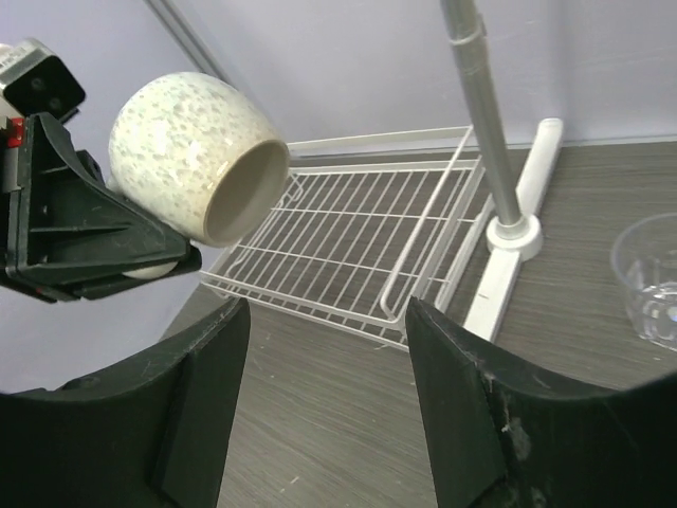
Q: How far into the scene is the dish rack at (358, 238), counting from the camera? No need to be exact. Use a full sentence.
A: The distance between the camera and the dish rack at (358, 238) comes out to 62 cm.
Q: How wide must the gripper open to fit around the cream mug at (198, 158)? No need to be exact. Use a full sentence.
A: The physical width of the cream mug at (198, 158) comes out to 10 cm.
